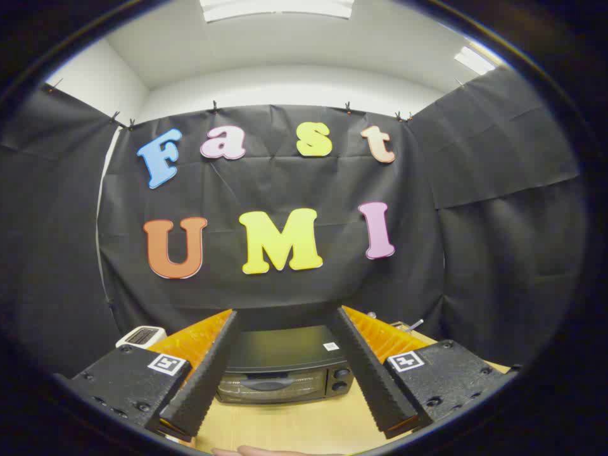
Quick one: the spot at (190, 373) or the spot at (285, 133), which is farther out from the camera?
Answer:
The spot at (285, 133).
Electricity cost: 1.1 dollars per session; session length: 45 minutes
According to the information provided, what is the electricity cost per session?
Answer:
1.1 dollars
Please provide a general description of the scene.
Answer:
The wide-angle view shows an area enclosed by black cloth, on which large colorful letters are displayed in two rows. A dark countertop appliance rests on a light wooden surface below them. The two jaws of a gripper, with orange inner parts and square black-and-white markers, extend into the view from the lower corners.
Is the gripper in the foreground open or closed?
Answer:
Open
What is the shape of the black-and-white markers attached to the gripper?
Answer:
Square
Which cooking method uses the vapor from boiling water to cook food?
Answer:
Steaming
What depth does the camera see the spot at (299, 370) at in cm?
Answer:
Roughly 32.6 cm.
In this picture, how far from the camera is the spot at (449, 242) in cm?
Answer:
Roughly 94.0 cm.
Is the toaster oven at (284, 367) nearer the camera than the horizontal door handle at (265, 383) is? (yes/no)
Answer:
No.
